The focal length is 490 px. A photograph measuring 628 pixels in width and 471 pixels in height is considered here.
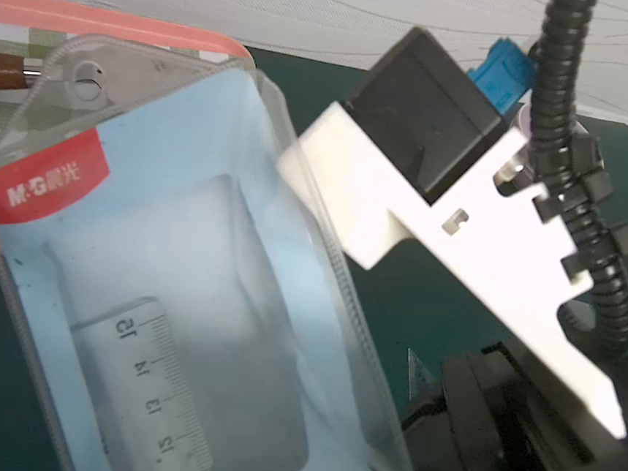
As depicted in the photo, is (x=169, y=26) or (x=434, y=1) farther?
(x=434, y=1)

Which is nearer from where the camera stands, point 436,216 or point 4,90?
point 436,216

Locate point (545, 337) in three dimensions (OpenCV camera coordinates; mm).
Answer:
(53, 22, 104)

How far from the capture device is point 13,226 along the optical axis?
4.49 inches

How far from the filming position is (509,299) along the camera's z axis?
4.10 inches

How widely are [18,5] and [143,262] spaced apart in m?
0.41

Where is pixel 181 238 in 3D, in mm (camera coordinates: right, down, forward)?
(-25, 1, 107)

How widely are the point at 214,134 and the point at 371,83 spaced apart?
0.03m

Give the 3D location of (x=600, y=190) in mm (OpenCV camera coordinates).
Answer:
(67, -10, 103)

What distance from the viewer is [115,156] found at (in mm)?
109

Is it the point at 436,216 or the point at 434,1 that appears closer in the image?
the point at 436,216

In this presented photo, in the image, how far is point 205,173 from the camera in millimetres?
107

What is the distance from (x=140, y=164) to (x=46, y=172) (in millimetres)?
18

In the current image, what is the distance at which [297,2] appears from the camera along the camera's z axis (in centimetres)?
50.0

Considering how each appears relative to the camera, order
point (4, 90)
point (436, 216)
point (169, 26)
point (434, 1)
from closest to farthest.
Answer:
point (436, 216) < point (4, 90) < point (169, 26) < point (434, 1)

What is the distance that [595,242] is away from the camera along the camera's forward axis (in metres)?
0.10

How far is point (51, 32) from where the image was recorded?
43.6 cm

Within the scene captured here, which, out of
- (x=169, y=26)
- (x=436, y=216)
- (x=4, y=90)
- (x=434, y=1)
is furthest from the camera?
(x=434, y=1)

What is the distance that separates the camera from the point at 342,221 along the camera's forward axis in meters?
0.11

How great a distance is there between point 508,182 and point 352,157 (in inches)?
1.41

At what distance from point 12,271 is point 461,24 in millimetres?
538

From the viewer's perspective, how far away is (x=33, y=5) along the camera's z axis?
1.446ft

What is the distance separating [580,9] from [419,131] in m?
0.04
